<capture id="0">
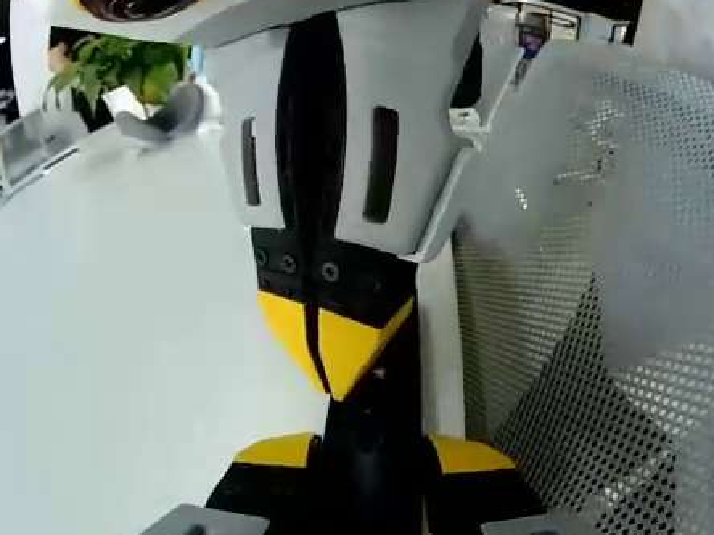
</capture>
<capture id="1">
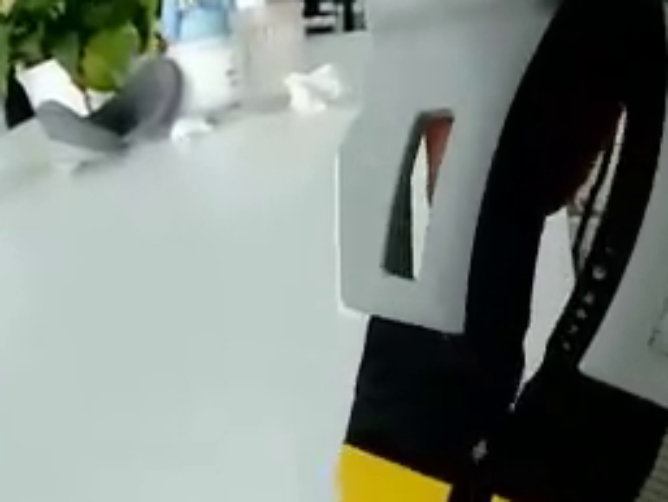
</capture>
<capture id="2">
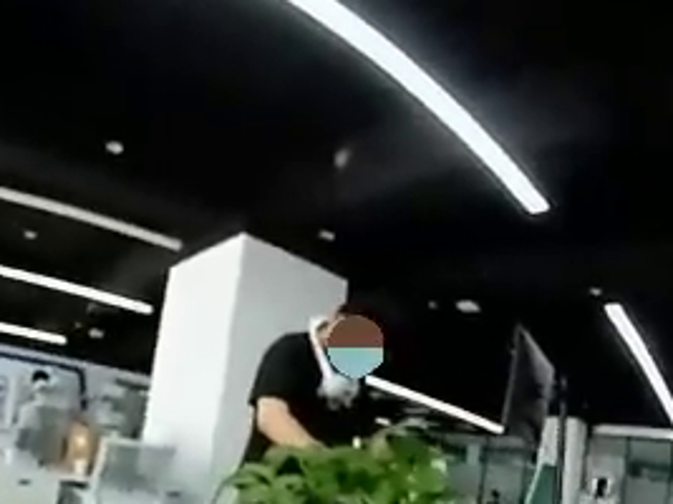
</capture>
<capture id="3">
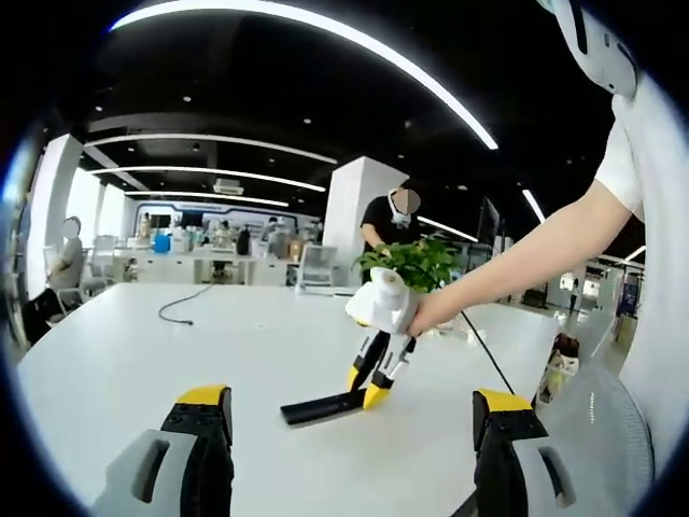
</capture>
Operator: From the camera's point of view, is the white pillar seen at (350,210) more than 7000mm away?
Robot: no
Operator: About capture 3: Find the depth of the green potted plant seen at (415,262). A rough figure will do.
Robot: approx. 765mm
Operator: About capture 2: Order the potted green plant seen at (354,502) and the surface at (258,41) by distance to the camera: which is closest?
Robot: the potted green plant seen at (354,502)
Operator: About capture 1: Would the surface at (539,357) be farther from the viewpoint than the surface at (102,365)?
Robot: no
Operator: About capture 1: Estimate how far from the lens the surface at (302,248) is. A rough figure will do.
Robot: approx. 307mm
